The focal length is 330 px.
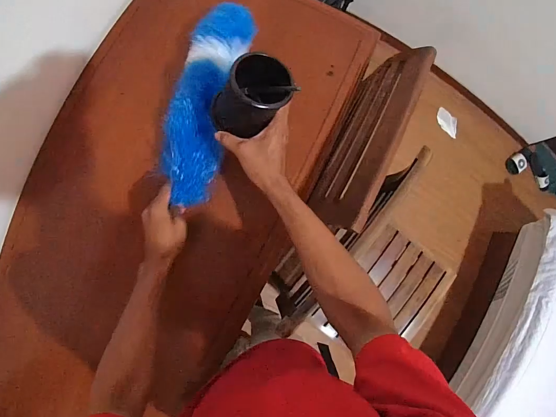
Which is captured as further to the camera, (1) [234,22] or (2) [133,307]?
(1) [234,22]

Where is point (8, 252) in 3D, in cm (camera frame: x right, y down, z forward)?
(-65.4, 10.8, 58.7)

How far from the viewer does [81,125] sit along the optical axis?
610 mm

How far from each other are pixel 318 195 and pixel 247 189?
139 millimetres

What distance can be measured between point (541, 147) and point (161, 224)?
7.097 feet

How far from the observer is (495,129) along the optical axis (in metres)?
1.53

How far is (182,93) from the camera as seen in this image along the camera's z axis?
0.54 m

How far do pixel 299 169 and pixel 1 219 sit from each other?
27.69 inches

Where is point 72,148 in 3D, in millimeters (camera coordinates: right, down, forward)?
(-453, -139, 612)

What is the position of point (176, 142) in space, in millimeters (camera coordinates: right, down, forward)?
(-170, -113, 525)

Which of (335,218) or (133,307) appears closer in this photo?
(133,307)

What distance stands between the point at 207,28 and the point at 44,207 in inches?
21.37

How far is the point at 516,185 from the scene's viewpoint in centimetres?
148.9

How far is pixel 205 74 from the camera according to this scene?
0.53 metres

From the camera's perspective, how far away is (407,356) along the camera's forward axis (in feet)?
0.98

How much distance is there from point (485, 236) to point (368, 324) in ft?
4.73

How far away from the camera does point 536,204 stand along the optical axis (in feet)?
4.89

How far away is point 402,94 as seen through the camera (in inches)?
22.49

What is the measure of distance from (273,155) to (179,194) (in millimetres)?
186

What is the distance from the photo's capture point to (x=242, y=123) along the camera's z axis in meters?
0.45
